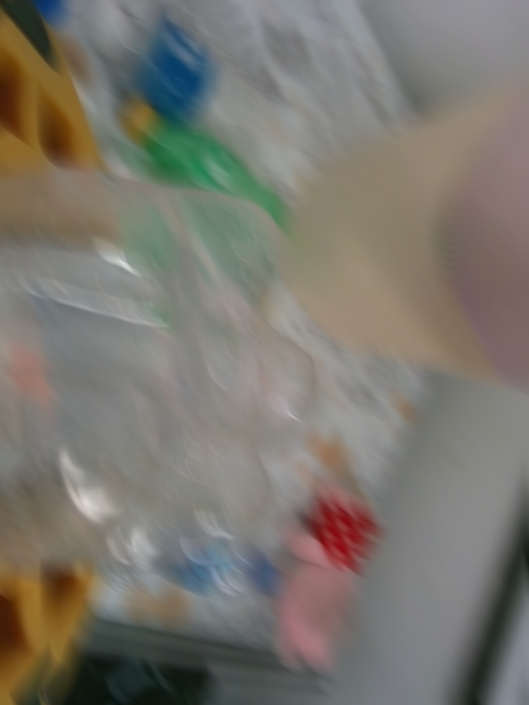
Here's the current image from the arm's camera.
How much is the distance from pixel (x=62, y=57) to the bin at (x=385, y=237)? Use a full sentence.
Pixel (x=62, y=57) and the bin at (x=385, y=237) sit about 320 mm from each other.
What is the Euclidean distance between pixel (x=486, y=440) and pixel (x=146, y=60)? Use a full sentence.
A string stretched from pixel (x=486, y=440) to pixel (x=146, y=60) would measure 711 mm.
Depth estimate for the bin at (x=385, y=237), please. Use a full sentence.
Judging by eye, the bin at (x=385, y=237) is 355 mm from the camera.
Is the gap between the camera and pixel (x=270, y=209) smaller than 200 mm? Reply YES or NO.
NO
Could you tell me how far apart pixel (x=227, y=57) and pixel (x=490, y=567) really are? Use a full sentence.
Taking depth into account, pixel (x=227, y=57) and pixel (x=490, y=567) are 727 mm apart.
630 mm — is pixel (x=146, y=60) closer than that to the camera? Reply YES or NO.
YES
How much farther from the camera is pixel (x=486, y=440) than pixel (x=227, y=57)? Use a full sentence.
The additional distance from the camera to pixel (x=486, y=440), beyond pixel (x=227, y=57), is 307 mm.
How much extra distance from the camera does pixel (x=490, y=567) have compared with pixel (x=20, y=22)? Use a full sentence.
The difference in camera distance, pixel (x=490, y=567) minus pixel (x=20, y=22), is 562 mm.
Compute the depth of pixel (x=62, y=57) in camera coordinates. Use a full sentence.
Seen from the camera, pixel (x=62, y=57) lies at a depth of 67 mm.
